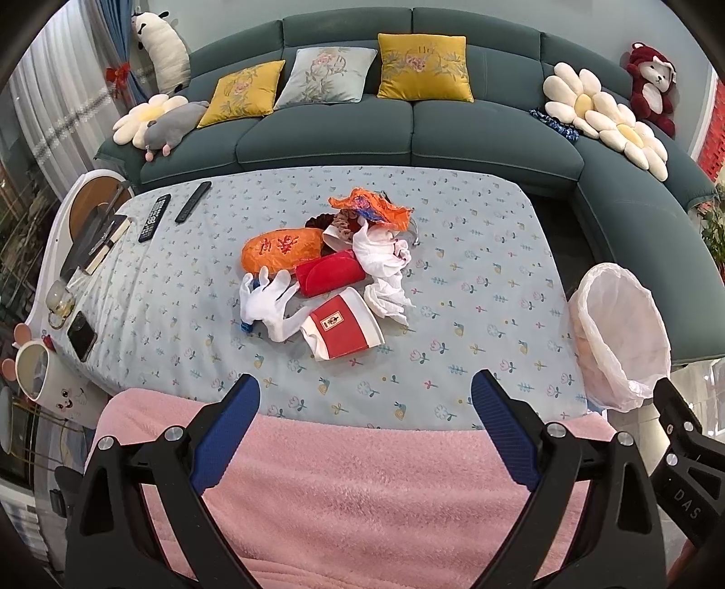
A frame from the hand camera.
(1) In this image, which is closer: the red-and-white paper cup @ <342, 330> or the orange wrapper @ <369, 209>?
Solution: the red-and-white paper cup
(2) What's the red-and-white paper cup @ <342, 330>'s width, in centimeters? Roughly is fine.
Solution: approx. 9 centimeters
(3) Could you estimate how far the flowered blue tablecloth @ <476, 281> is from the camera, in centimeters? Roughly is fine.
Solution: approx. 40 centimeters
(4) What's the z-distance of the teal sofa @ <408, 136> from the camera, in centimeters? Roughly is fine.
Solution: approx. 87 centimeters
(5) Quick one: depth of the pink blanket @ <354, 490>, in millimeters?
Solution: approx. 240 millimeters
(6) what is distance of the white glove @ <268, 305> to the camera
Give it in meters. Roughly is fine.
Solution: approx. 0.37 meters
